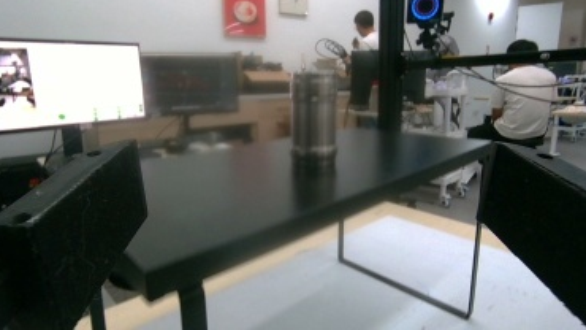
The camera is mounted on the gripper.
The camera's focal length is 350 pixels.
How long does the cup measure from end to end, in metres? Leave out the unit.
0.077
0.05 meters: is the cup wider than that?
no
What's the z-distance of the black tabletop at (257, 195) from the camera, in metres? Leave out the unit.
0.225
